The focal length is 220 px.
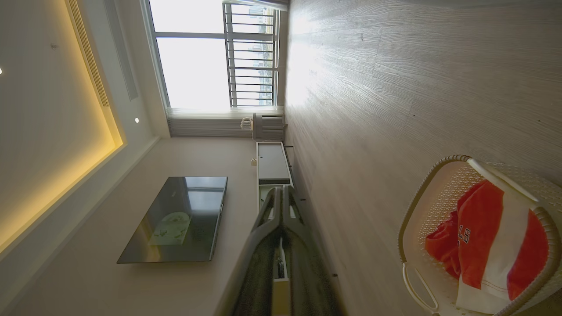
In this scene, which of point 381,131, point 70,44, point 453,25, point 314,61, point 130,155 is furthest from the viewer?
point 130,155

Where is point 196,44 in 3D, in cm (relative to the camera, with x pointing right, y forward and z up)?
(-139.7, 358.5, 187.3)

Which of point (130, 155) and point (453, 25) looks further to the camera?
point (130, 155)

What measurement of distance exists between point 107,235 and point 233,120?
2371 millimetres

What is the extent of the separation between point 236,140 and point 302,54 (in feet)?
6.690

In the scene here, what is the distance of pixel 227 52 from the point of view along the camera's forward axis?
3621 mm

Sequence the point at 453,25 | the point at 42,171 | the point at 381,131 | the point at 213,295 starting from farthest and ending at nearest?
the point at 42,171 > the point at 213,295 > the point at 381,131 > the point at 453,25

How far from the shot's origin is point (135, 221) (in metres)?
2.267

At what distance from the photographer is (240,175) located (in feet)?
9.539

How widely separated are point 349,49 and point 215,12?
3138mm

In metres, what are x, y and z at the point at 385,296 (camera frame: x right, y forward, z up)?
(0.429, 0.870, -0.565)

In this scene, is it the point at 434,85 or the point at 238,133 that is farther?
the point at 238,133

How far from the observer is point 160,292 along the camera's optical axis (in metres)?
1.634

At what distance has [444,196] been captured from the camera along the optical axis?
42.6 cm

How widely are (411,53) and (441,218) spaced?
20.16 inches

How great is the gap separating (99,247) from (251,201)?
1490 millimetres

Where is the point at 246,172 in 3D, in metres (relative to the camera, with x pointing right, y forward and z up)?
(-0.465, 2.976, -0.215)

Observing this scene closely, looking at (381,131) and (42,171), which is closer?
(381,131)

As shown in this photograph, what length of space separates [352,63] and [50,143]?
3.123 m

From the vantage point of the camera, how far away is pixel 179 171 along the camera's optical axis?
120.50 inches

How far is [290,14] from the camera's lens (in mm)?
2882

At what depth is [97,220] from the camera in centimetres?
228.9

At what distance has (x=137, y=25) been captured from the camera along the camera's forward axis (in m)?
3.216
